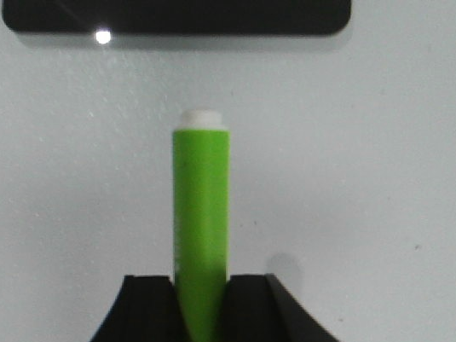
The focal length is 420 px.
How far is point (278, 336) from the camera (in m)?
0.090
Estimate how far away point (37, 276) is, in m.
0.197
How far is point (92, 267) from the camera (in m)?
0.195
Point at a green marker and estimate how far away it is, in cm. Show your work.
Pixel: (200, 138)
Opposite edges: (175, 259), (227, 259)
Size in pixels = 227 - 175 = 52 px
Actual size ≈ 1.3 cm
Distance = focal length * actual size / size in pixels = 420 * 1.3 / 52 = 10.5 cm
